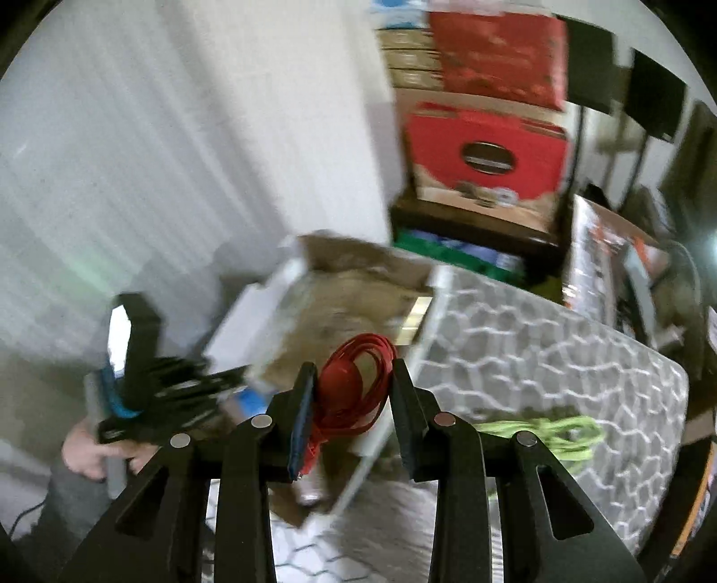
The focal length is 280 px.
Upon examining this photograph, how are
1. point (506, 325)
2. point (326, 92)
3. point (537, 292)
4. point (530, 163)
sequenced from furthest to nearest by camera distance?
point (537, 292), point (530, 163), point (326, 92), point (506, 325)

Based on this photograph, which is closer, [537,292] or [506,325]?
[506,325]

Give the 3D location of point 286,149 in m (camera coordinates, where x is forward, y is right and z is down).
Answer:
(0.347, -0.095, -0.210)

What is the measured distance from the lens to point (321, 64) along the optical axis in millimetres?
307

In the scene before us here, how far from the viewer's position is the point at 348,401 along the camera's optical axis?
0.107m

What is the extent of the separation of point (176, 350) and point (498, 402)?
23.97 inches

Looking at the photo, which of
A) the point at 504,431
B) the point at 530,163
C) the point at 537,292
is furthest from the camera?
the point at 537,292

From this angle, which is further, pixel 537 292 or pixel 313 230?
pixel 537 292

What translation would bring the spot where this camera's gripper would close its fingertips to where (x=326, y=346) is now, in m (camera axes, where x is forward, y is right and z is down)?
(0.088, -0.023, 0.004)

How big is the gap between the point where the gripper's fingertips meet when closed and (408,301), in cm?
12.3

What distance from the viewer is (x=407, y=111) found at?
536mm

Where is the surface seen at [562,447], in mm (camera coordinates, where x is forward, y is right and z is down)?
(162, 186, 134)

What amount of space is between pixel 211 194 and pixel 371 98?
39.9 centimetres

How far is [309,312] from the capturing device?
9.43 inches

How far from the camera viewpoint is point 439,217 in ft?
2.035

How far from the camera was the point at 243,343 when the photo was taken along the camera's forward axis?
1.025 ft

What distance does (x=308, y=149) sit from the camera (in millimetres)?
380

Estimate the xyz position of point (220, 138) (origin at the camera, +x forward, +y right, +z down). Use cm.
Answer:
(31.0, -18.7, -22.1)

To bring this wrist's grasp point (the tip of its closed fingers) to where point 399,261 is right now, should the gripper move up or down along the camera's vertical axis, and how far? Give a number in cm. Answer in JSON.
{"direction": "up", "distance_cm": 6.9}

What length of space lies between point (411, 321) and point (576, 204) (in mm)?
568

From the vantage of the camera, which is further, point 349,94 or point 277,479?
point 349,94

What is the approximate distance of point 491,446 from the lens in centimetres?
6.2

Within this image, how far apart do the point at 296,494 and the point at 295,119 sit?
1.467 feet

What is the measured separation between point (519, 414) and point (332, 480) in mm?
180

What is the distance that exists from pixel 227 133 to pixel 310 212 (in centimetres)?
19.3

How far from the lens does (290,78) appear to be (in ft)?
0.945

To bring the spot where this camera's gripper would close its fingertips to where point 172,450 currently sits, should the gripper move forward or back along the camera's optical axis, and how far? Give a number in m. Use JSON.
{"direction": "back", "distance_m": 0.074}
